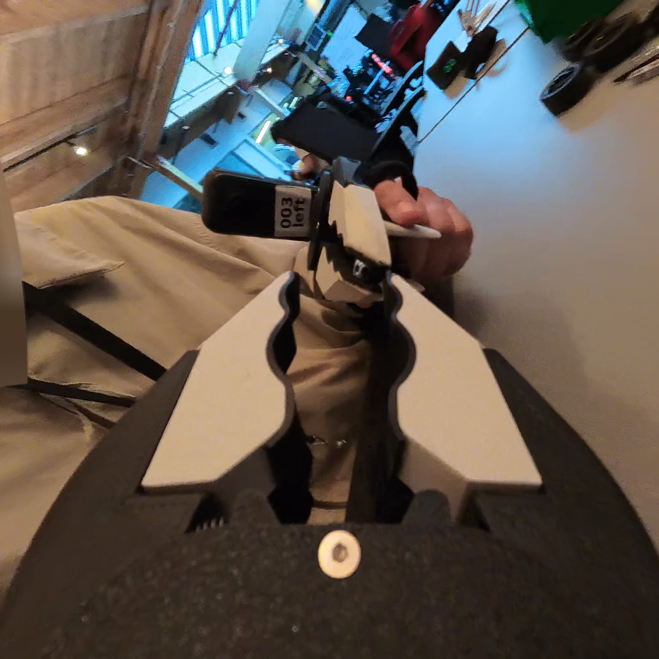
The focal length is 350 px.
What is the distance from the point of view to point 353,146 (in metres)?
1.32

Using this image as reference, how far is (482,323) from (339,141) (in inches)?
49.73

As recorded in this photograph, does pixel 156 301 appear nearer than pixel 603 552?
No

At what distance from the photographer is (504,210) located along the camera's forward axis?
34.0 cm

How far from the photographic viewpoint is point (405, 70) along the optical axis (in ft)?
8.83

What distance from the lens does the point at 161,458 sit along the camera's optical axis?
0.07m

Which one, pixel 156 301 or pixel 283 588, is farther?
pixel 156 301

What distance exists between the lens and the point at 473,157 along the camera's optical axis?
1.528 ft

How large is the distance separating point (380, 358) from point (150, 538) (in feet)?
0.98

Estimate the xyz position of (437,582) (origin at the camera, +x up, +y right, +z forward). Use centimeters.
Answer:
(-3.4, 1.5, 4.8)

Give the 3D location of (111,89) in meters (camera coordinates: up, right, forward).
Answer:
(3.097, -2.771, 4.484)

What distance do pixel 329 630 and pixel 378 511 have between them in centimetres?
21.8

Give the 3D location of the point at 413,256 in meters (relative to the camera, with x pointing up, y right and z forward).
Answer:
(0.051, 0.059, 0.234)

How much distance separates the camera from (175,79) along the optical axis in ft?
15.47

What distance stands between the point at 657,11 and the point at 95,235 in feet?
1.87

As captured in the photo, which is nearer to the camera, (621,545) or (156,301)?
(621,545)

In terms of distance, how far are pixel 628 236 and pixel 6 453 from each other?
44.1 cm

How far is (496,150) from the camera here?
42.0 cm

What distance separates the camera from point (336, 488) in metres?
0.32

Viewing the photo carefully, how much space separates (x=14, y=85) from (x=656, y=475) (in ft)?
16.67

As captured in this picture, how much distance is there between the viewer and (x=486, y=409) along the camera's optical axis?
0.08m
